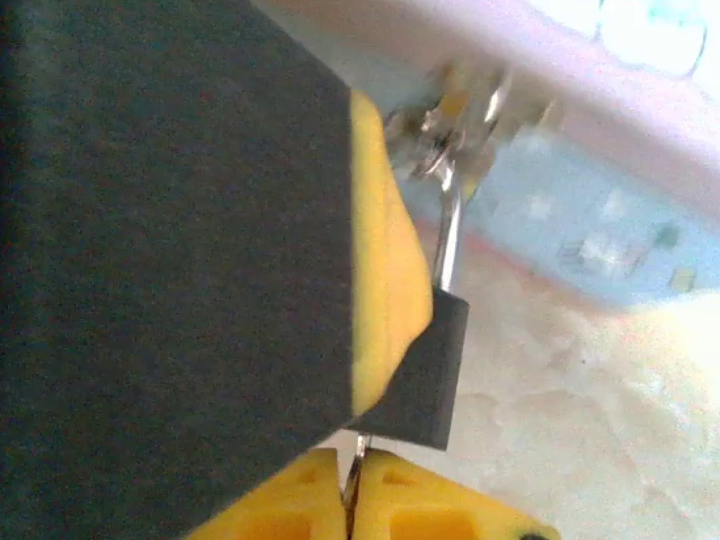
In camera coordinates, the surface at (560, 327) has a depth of 15.2cm.
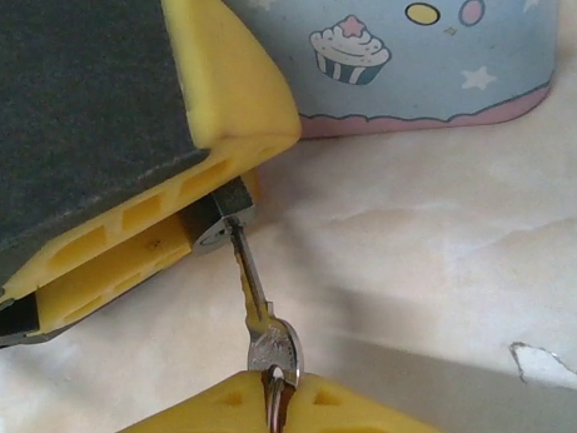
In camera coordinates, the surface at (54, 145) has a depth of 6.3cm.
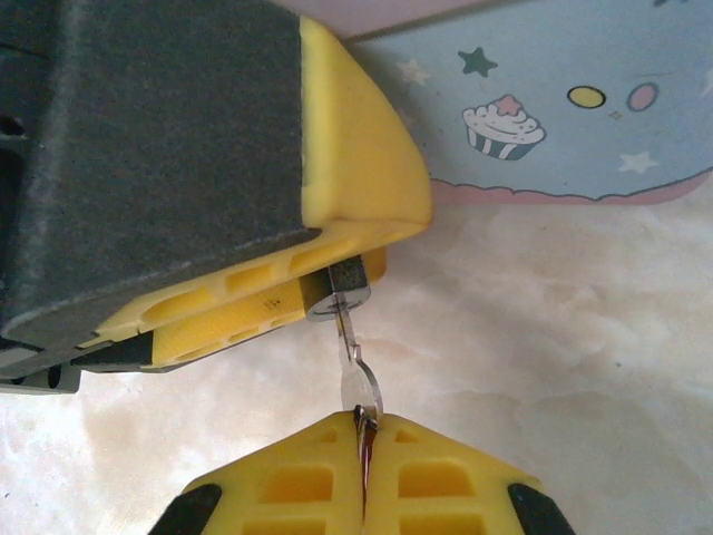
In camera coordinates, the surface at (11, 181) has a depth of 6.5cm.
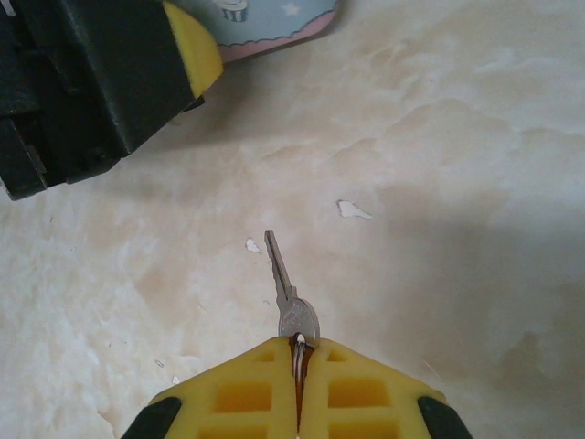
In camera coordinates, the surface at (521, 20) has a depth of 12.4cm.
